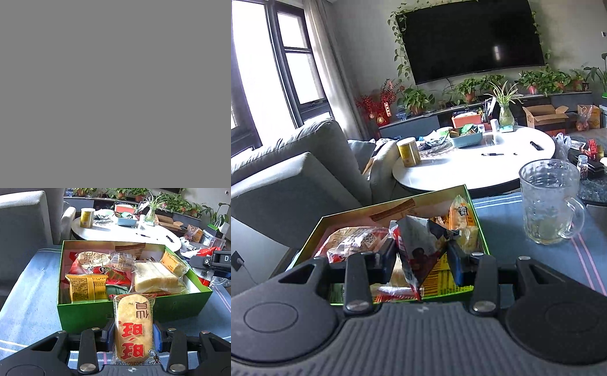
The Euclidean distance from the yellow packet at 86,288 to the rice cracker packet at 133,328 measures 11.4 cm.
The Euclidean distance from the green snack box at 88,316 to the spot at 198,306 measures 20.9 cm.
The Euclidean distance from the pale cake pack at 155,277 to the blue striped tablecloth at 25,305 measures 24.1 cm.
The Euclidean distance from the grey sofa at 6,231 to the spot at 178,305 measures 54.9 cm.
